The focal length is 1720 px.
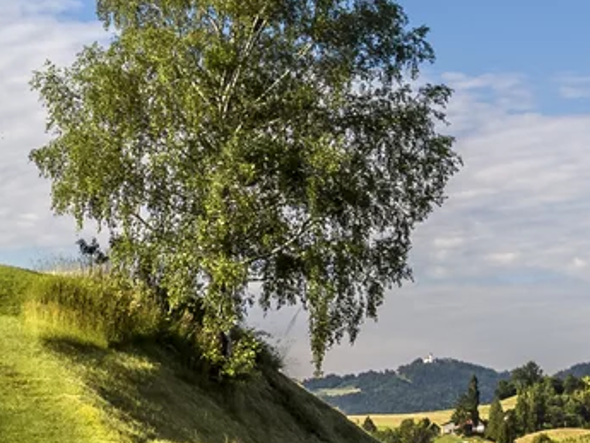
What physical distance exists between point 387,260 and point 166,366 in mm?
4183

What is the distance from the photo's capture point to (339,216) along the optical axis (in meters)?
28.0

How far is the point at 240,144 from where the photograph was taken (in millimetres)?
26529

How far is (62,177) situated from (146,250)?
5.97 feet

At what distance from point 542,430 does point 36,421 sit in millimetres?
33637

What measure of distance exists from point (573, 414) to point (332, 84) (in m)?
36.1

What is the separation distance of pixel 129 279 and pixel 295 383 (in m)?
6.55

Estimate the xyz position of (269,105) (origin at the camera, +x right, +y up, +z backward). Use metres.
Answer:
(-0.45, 1.80, -26.96)

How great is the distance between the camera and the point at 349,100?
27823mm

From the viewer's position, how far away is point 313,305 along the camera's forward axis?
27655mm

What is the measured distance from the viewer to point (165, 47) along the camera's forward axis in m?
27.0

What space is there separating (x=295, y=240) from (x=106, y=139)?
3.40 m

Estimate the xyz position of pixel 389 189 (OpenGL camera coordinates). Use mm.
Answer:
(1480, 513, -28330)

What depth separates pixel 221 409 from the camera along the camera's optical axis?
27022 millimetres

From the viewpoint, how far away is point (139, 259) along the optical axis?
27551 mm

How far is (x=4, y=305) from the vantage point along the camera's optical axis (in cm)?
2857

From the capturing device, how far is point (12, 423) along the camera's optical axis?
20868 millimetres

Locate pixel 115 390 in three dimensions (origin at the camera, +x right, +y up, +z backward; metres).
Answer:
(-2.55, -2.38, -23.92)
